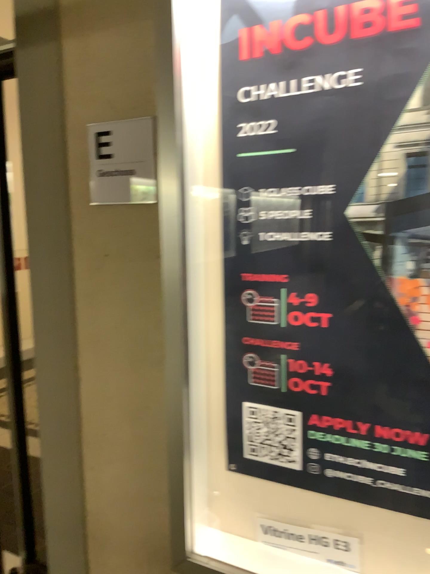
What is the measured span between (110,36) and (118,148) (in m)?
0.28

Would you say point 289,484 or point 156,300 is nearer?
point 289,484

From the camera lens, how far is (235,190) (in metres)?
1.09

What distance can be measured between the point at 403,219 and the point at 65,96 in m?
0.95

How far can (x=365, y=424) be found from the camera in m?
1.02

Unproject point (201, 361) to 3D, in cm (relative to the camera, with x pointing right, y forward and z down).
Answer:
(-3, 119, 20)

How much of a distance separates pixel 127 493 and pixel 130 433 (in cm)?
19

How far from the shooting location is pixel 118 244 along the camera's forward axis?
4.29 feet

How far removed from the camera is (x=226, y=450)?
1.18 m

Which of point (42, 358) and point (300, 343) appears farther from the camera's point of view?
point (42, 358)

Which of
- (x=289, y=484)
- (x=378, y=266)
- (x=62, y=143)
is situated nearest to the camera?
(x=378, y=266)

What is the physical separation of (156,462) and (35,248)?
0.71 meters

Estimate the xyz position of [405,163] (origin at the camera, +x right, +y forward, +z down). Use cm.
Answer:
(36, 92, -22)

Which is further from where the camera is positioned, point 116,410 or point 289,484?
point 116,410

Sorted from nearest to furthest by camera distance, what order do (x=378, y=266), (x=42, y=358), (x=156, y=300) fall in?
1. (x=378, y=266)
2. (x=156, y=300)
3. (x=42, y=358)

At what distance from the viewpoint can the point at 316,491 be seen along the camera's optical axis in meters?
1.10

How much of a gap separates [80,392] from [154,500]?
1.24 ft

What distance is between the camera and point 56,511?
1530 millimetres

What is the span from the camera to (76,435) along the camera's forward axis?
1.48 m

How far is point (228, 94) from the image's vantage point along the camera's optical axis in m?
1.07

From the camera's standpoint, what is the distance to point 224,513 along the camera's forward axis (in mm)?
1217

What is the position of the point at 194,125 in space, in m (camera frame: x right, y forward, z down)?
(-0.04, 1.09, -0.35)

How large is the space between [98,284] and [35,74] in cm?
62
